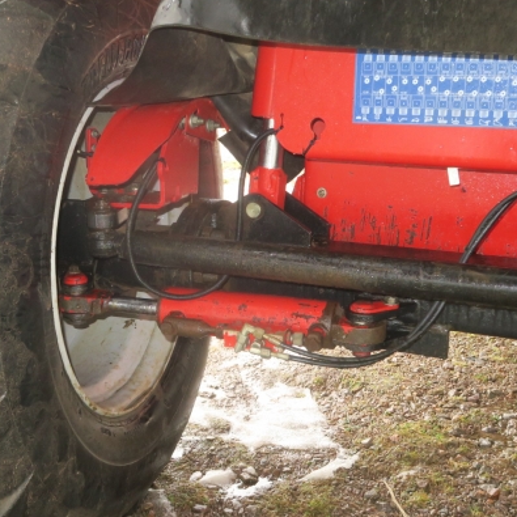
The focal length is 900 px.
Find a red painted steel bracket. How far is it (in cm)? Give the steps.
Location: (144, 143)
Edge pixels: (87, 179), (220, 119)
Span in pixels = √((220 − 87)² + (179 − 119)²) = 146 px
Actual span ≈ 32.6 cm
Distance from the camera = focal length × actual span ÷ span in pixels = 900 × 32.6 ÷ 146 = 201.0 cm
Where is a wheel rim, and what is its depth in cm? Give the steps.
Location: (105, 342)
Edge pixels: (81, 119), (123, 412)
Span in pixels = √((123 − 81)² + (412 − 119)²) = 296 px
Actual span ≈ 75.0 cm
Distance from the camera = focal length × actual span ÷ span in pixels = 900 × 75.0 ÷ 296 = 228.0 cm
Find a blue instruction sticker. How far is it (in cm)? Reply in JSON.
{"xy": [452, 90], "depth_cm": 180.4}
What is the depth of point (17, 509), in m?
1.590
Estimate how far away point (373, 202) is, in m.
2.153
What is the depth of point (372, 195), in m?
2.150
